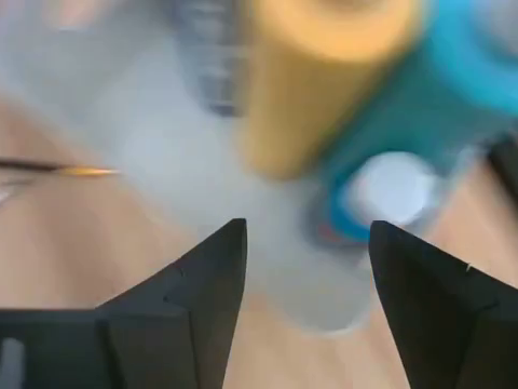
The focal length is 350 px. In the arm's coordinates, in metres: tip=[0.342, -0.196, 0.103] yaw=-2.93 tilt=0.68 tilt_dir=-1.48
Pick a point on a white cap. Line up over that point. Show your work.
White cap: pixel (390, 189)
Spot straight below the gripper: (279, 282)
Error right in the image ≈ 0.031 m
Error up in the image ≈ 0.027 m
Image right, in the arm's axes = (cos(yaw), sin(yaw)) = (cos(-2.93), sin(-2.93)) = (-0.978, -0.210)
Image up, in the arm's axes = (-sin(yaw), cos(yaw)) = (0.210, -0.978)
Move = error right · image right + error up · image up = 0.031 · (-0.978, -0.210) + 0.027 · (0.210, -0.978) = (-0.025, -0.033) m
Target = tip + move = (0.342, -0.196) + (-0.025, -0.033) = (0.317, -0.229) m
Length of the move = √((-0.025)² + (-0.033)²) = 0.041 m
Lined up already (within 0.02 m)? 0.041 ≥ 0.02, so no
